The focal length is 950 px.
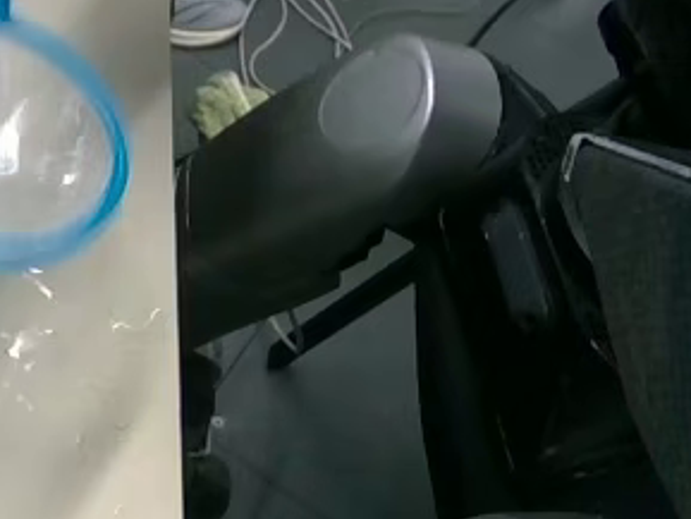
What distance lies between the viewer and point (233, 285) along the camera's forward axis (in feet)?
1.68

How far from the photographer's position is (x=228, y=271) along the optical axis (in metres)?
0.51

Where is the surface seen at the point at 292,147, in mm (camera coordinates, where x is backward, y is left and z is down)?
(-467, 27, -56)

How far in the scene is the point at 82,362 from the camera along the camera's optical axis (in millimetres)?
247

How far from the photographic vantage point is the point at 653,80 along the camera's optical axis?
1.477 feet

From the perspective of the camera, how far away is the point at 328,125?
0.46 m

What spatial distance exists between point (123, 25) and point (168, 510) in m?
0.16

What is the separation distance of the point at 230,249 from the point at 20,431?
26.8 centimetres

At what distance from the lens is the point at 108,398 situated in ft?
0.81

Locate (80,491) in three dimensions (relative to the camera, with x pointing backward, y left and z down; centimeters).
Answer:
(-23.4, 6.8, 5.9)

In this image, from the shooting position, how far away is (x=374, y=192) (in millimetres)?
456

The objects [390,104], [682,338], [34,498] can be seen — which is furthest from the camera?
[390,104]

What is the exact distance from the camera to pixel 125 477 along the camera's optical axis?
24.1 cm

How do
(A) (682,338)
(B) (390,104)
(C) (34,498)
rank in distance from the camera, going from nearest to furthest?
1. (A) (682,338)
2. (C) (34,498)
3. (B) (390,104)

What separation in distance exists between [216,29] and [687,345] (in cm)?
115.8

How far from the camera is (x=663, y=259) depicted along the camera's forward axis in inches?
3.50

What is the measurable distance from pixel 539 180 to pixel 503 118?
3.7 centimetres

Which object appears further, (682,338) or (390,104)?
(390,104)

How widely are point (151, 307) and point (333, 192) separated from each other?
0.684ft

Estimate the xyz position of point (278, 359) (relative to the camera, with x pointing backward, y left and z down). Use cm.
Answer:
(-105.0, 7.8, 11.2)

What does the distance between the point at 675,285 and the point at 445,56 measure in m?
0.40

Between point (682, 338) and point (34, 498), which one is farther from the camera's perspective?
point (34, 498)
